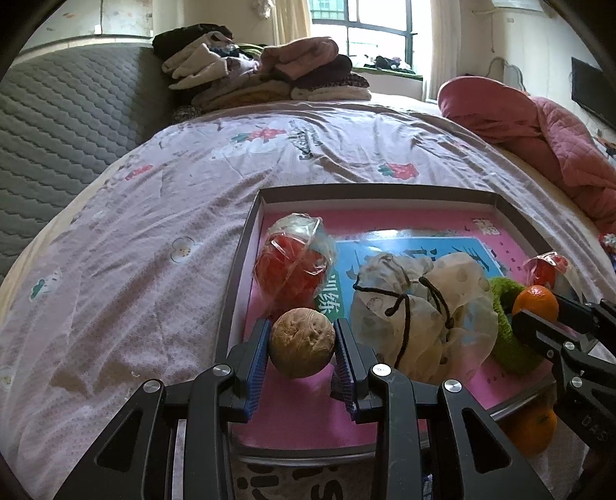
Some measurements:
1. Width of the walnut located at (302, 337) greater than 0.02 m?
yes
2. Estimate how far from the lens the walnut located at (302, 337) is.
101 mm
